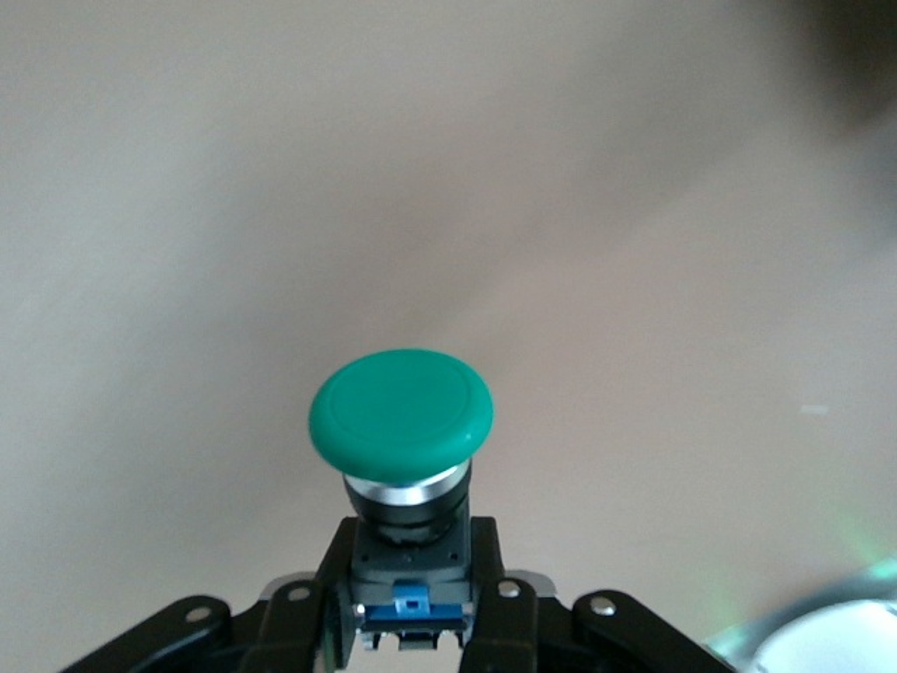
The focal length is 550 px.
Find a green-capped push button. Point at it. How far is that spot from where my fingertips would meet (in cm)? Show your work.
Where the fingertips would meet: pixel (418, 548), depth ≈ 16.4 cm
Green-capped push button: pixel (400, 417), depth ≈ 11.3 cm
Ahead = object depth - fingertip depth = 11.3 - 16.4 = -5.1 cm
Right of the fingertips ≈ -0.1 cm
Down from the fingertips ≈ -4.7 cm
Distance = √(ahead² + right² + down²) = √((-5.1)² + (-0.1)² + (-4.7)²) = 6.9 cm
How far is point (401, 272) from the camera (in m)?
0.28
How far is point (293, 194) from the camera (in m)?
0.25
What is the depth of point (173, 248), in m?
0.26
